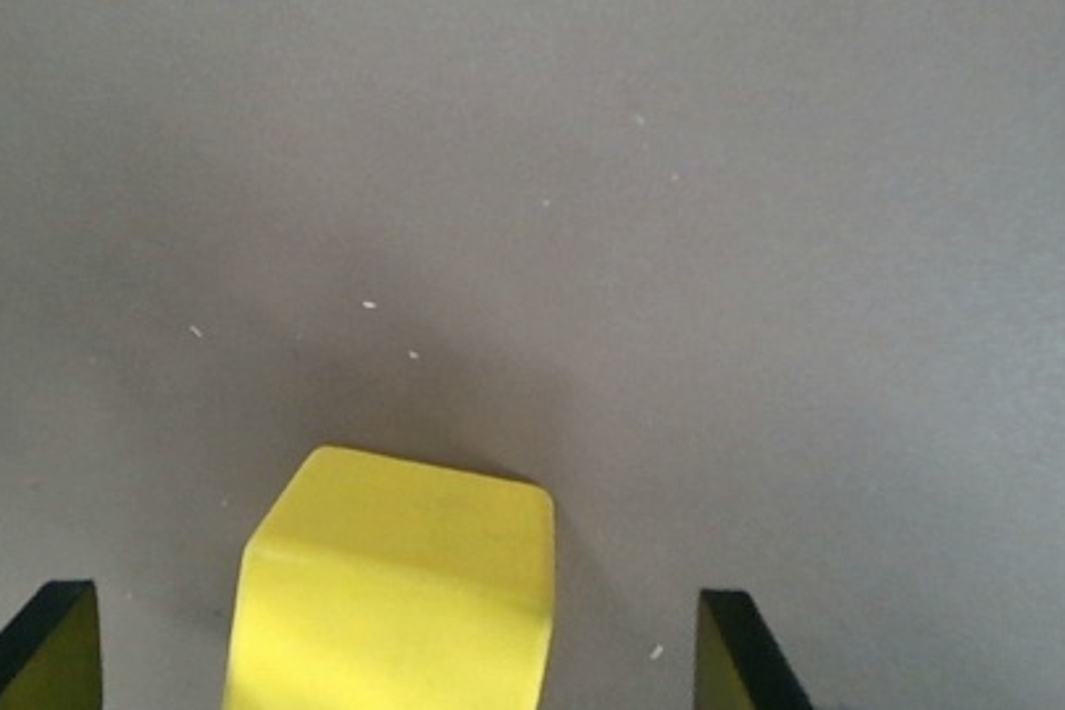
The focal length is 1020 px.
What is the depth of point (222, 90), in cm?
19.3
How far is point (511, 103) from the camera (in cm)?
19.0
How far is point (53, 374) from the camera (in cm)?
20.4
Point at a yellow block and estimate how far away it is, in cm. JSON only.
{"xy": [390, 677], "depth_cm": 15.1}
